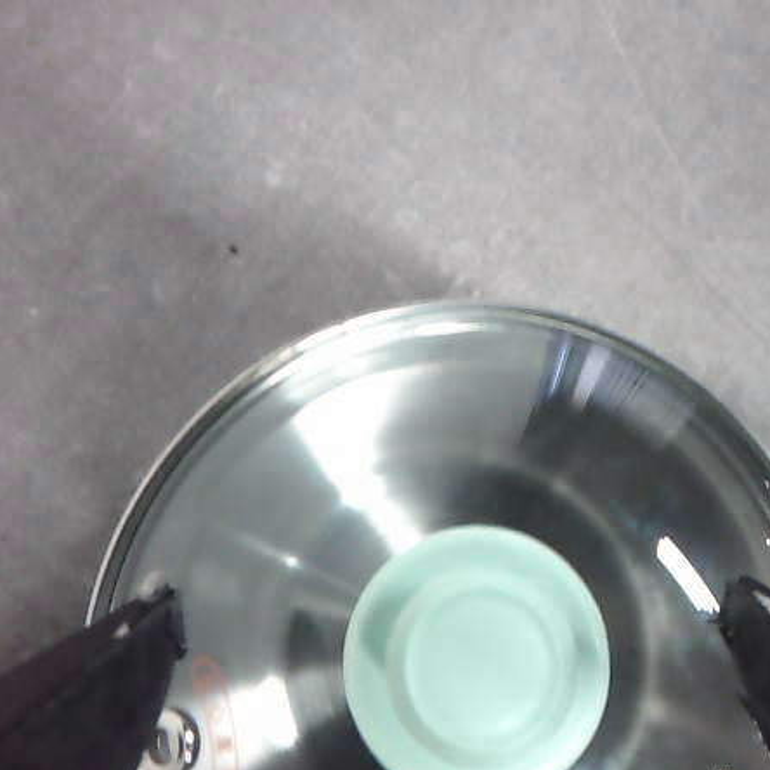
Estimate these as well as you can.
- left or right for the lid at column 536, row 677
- Right.
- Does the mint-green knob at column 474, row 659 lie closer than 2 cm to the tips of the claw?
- Yes.
